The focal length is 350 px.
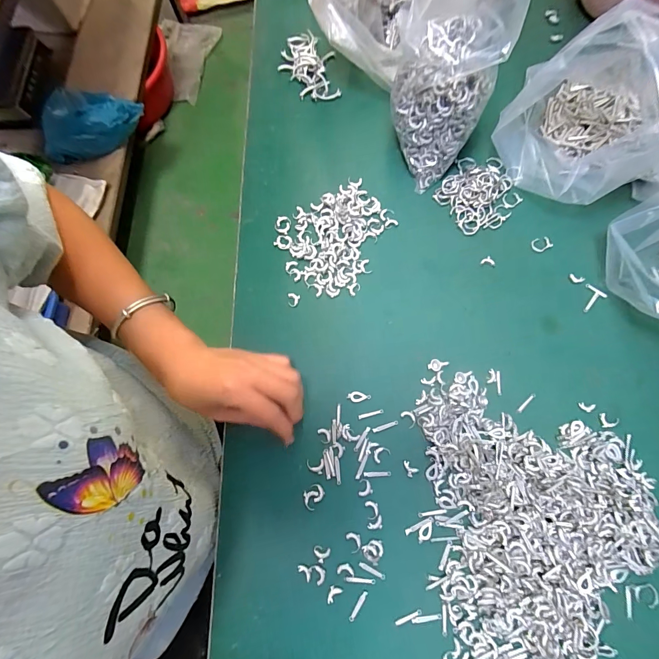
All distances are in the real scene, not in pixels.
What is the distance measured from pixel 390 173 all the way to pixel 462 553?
37.6cm

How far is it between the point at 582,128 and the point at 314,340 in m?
0.360

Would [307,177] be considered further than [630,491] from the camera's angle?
Yes

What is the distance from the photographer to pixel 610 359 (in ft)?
1.072

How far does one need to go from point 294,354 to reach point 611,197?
37.0 centimetres

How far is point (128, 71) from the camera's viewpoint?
1.188 metres

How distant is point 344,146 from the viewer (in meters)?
0.410

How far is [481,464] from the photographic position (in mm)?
295

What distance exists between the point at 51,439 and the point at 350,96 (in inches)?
17.60

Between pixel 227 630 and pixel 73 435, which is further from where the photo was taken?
pixel 227 630

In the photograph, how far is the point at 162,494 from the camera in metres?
0.223

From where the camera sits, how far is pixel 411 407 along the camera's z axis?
0.319 metres

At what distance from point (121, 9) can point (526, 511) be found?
175.3 centimetres

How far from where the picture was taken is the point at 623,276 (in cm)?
33.9

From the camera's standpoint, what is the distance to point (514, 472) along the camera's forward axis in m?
0.291

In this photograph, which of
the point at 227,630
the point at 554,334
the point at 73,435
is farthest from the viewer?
the point at 554,334

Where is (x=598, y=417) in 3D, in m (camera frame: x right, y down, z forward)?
(0.242, 0.081, 0.310)

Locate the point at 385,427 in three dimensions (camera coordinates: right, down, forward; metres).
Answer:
(0.051, 0.091, 0.314)

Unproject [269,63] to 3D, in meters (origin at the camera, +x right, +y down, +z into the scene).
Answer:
(-0.071, -0.317, 0.446)

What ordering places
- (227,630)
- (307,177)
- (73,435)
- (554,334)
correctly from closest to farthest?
(73,435) → (227,630) → (554,334) → (307,177)

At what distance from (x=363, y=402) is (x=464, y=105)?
11.32 inches

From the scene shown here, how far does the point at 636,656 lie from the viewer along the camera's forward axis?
256mm
